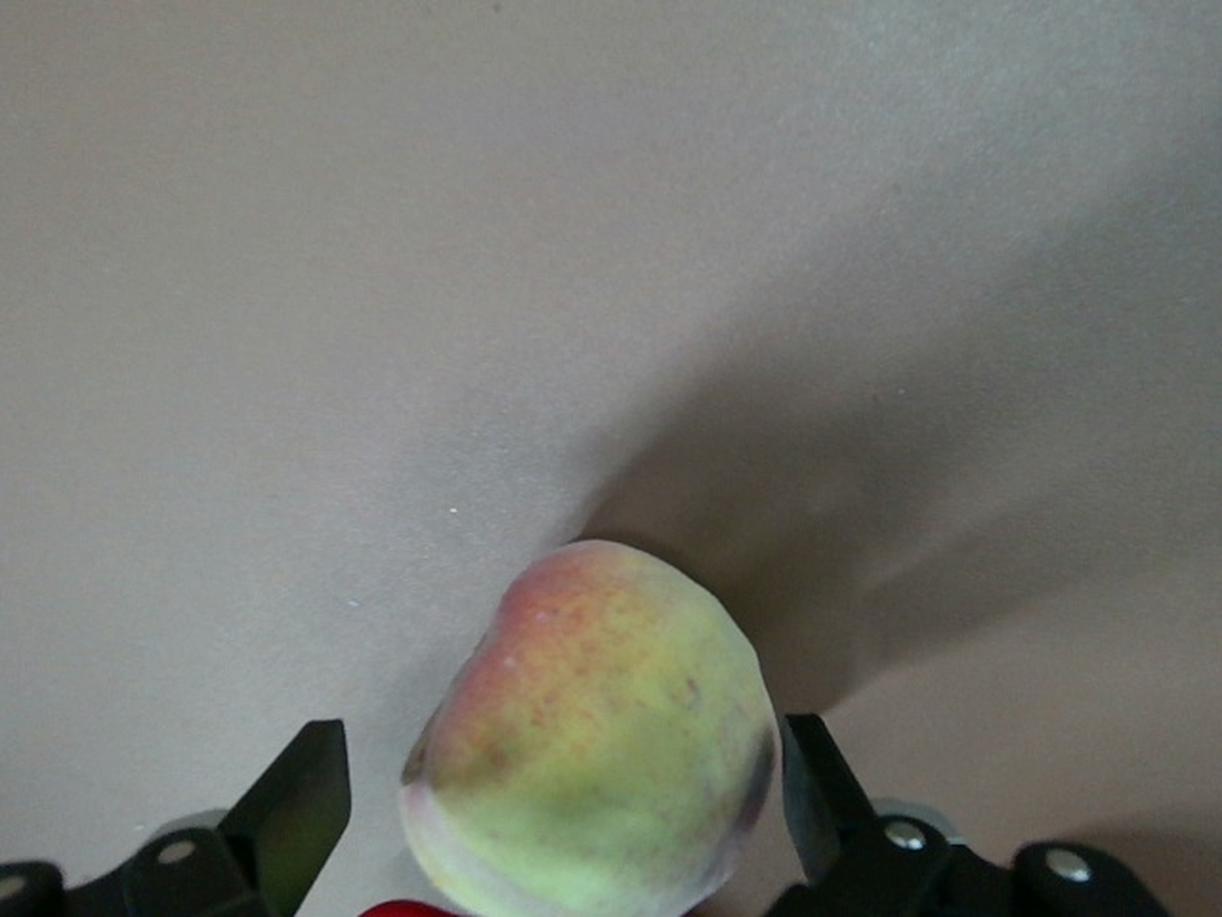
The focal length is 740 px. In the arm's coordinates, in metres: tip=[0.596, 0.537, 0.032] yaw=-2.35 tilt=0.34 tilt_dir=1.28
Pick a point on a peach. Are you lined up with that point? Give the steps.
Peach: at (587, 774)
Where the gripper would land: (566, 730)
Offset right in the image ~ 0.017 m
Offset up in the image ~ 0.020 m (measured in the arm's xy plane; from this camera angle, the point appears below the landing spot)
Image right, in the arm's axes = (cos(yaw), sin(yaw)) = (cos(-2.35), sin(-2.35)) = (-0.703, -0.711)
Image up, in the arm's axes = (-sin(yaw), cos(yaw)) = (0.711, -0.703)
Move = offset right * image right + offset up * image up = 0.017 * (-0.703, -0.711) + 0.020 * (0.711, -0.703) = (0.002, -0.026) m
Goal = tip + move = (0.596, 0.537) + (0.002, -0.026) = (0.598, 0.511) m
Length of the move = sqrt(0.002**2 + (-0.026)**2) = 0.026 m
Lined up (within 0.02 m)? 0.026 >= 0.02, so no
